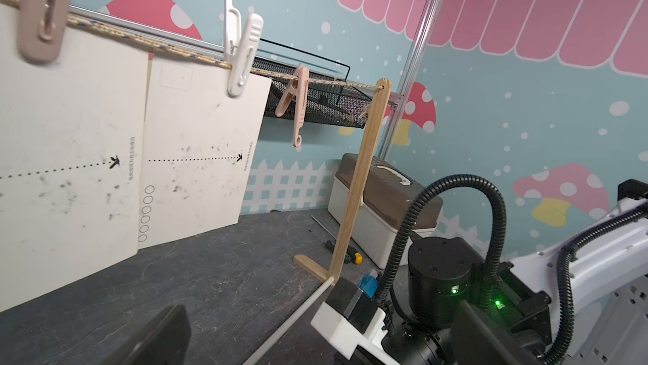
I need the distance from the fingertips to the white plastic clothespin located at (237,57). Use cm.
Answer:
Approximately 19.0 centimeters
